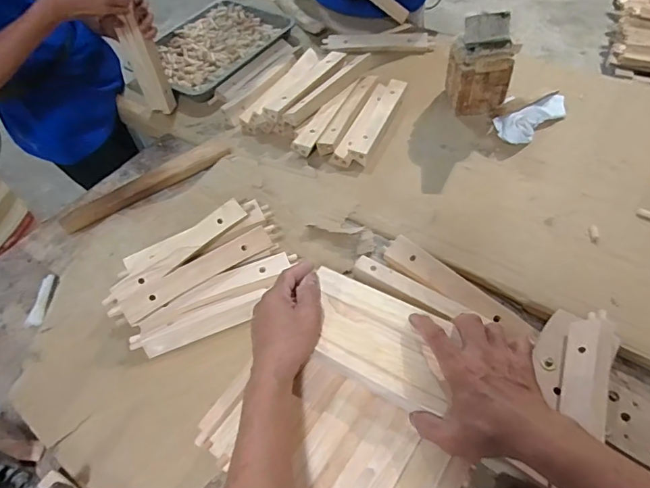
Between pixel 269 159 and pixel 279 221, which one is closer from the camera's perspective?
pixel 279 221

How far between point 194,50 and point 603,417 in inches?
46.62

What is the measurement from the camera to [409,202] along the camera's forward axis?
2.768ft

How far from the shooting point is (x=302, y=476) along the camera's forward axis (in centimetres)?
47.2

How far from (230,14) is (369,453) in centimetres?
120.4

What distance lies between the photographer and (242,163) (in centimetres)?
92.4

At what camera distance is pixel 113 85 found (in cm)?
110.9

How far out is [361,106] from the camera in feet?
3.237

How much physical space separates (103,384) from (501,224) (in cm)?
69.8

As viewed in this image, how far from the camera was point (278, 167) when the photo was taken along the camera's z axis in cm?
92.0

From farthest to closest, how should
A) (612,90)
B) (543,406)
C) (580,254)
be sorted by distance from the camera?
(612,90), (580,254), (543,406)

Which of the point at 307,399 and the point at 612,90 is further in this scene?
the point at 612,90

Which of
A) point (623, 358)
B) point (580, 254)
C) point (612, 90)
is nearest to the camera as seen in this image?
point (623, 358)

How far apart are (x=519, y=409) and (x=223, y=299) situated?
462 mm

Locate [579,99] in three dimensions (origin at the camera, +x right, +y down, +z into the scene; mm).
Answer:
(551, -313, 990)

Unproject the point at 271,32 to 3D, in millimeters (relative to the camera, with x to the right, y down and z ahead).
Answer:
(-146, -573, 1239)

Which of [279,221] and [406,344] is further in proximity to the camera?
[279,221]

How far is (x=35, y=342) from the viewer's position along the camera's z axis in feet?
2.305

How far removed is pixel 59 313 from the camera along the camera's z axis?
737mm

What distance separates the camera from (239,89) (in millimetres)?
1091

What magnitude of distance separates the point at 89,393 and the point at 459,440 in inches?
20.63

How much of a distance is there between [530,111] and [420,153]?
238mm

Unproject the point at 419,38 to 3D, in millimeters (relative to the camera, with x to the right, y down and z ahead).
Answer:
(236, -511, 1139)
